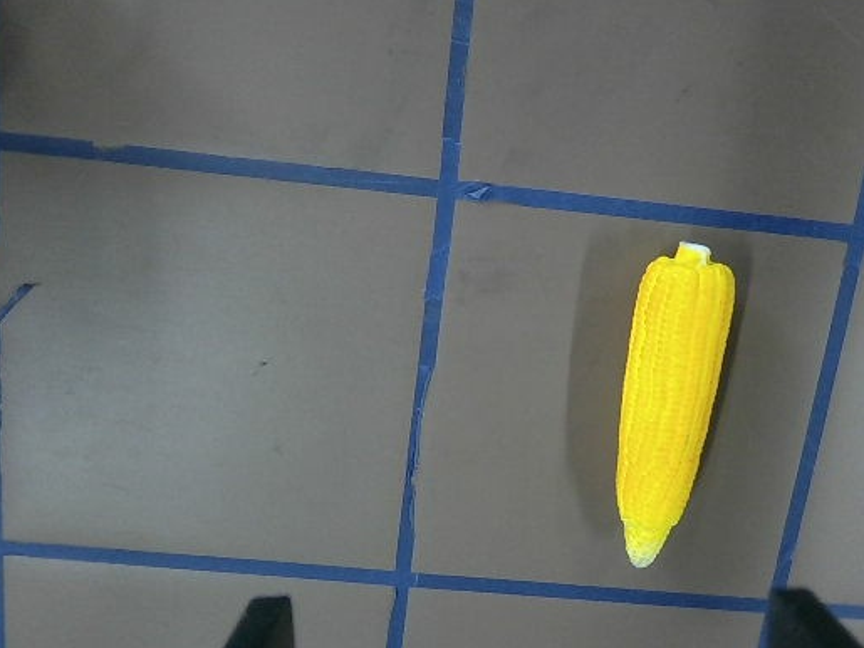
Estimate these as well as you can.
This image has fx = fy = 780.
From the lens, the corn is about 0.406 m away.
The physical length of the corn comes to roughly 0.189 m.
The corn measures 0.047 m across.
